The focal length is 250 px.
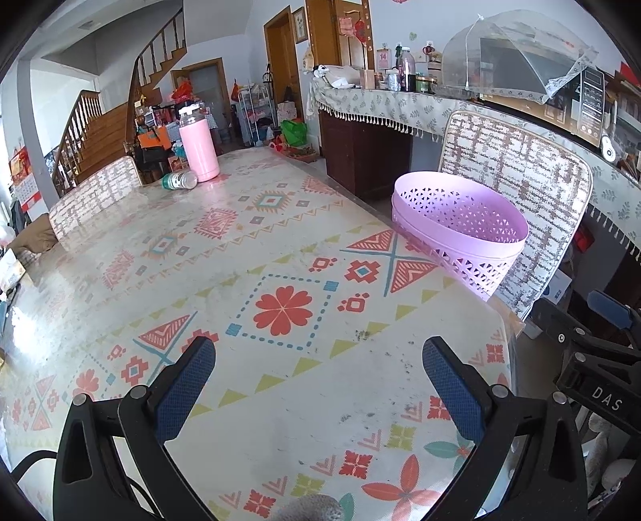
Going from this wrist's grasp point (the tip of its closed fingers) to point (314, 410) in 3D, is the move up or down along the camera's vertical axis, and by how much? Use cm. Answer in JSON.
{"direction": "down", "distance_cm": 6.3}

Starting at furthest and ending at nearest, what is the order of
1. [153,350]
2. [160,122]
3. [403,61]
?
[160,122], [403,61], [153,350]

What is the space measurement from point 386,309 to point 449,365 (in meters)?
0.125

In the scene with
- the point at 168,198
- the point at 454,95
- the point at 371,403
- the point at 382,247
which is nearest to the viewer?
the point at 371,403

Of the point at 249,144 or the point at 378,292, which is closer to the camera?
the point at 378,292

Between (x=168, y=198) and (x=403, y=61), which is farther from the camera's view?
(x=403, y=61)

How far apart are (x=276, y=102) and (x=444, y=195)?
3.896 m

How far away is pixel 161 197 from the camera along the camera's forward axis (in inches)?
19.31

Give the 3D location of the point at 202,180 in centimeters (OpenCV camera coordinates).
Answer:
(-27.0, -19.7, 49.7)

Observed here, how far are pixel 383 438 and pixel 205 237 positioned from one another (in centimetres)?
32.0

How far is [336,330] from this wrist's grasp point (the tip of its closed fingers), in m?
0.067

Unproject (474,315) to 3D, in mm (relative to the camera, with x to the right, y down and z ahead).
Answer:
(137, 43, 185)

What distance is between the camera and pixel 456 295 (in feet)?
0.671

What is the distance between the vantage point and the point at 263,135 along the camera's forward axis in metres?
3.475

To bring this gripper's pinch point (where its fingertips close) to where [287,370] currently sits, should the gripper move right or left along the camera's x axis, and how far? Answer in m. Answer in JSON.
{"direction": "left", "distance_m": 0.024}

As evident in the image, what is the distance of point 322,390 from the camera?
6.19 inches

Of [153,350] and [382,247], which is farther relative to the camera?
[382,247]

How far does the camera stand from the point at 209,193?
1.455ft

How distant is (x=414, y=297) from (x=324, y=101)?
64.47 inches

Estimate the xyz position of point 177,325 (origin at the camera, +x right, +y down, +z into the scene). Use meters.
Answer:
(-0.140, 0.058, 0.209)

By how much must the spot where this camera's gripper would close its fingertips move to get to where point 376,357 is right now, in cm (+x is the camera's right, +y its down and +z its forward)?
(4.3, 3.3, 4.1)

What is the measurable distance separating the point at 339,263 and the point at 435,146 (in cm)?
163.1

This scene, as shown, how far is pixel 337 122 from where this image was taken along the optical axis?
4.578 ft

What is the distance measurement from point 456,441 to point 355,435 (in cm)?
7.0

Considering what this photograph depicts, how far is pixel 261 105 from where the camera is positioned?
10.671ft

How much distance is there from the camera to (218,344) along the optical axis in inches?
7.57

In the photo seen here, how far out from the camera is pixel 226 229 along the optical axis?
0.329 m
